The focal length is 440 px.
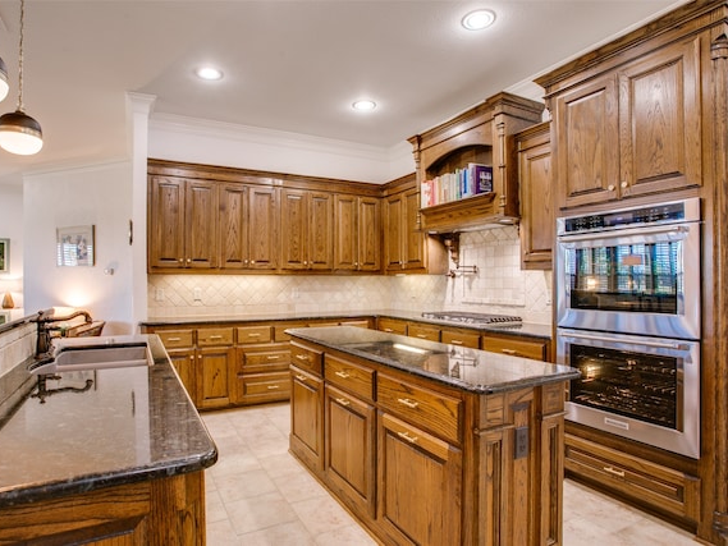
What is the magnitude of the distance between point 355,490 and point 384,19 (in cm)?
287

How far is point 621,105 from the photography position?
2580 millimetres

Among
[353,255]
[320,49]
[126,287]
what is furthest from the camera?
[126,287]

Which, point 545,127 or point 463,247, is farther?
point 463,247

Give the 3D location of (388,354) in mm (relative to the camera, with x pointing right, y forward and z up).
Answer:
(116, 2157, -397)

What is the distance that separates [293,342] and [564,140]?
2.22m

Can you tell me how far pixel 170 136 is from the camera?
180 inches

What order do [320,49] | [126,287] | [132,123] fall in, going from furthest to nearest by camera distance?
1. [126,287]
2. [132,123]
3. [320,49]

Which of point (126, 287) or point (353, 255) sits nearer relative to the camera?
point (353, 255)

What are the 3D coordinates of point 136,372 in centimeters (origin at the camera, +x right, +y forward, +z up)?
(-89, 171, -39)

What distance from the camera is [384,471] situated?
2.06 metres

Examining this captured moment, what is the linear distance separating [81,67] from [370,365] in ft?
10.7

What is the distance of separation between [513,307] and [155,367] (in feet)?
10.6

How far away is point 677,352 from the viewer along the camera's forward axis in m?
2.30

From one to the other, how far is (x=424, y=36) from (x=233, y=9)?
4.24 feet

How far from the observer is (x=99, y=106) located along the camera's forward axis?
13.8ft

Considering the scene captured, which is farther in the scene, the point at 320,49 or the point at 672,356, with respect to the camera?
the point at 320,49

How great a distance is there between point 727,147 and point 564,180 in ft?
2.74

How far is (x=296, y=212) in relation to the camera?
492 cm

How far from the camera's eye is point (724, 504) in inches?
85.1

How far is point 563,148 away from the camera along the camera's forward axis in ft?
9.51

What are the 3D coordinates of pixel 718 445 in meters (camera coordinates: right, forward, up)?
(1.69, 2.18, -0.82)

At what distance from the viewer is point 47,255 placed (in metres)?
6.54
